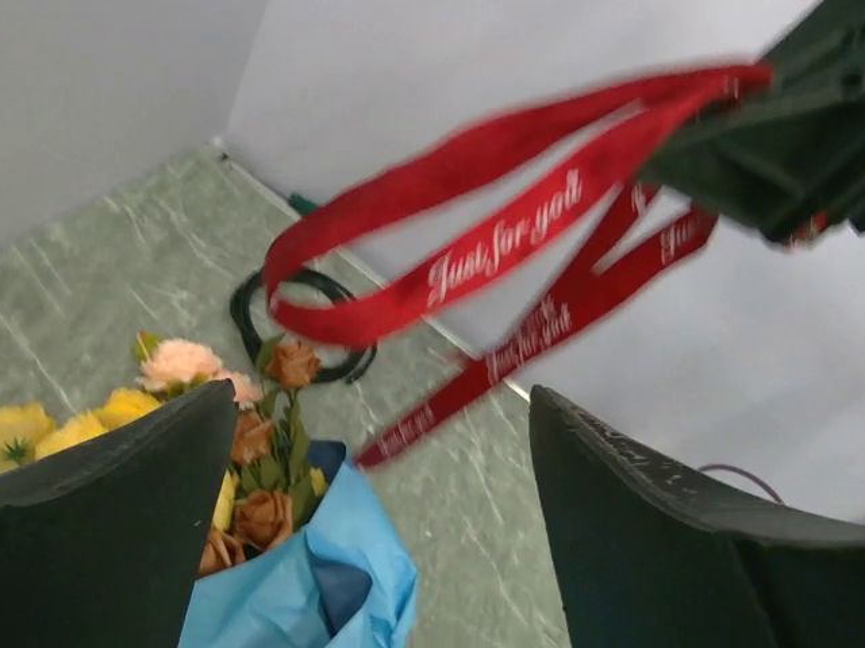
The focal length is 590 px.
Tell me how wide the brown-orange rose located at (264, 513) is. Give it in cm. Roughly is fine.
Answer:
4 cm
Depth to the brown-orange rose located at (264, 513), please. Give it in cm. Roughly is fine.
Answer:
44 cm
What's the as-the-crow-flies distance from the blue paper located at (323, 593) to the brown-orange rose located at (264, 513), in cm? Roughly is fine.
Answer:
8 cm
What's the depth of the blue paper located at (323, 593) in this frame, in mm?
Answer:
457 mm
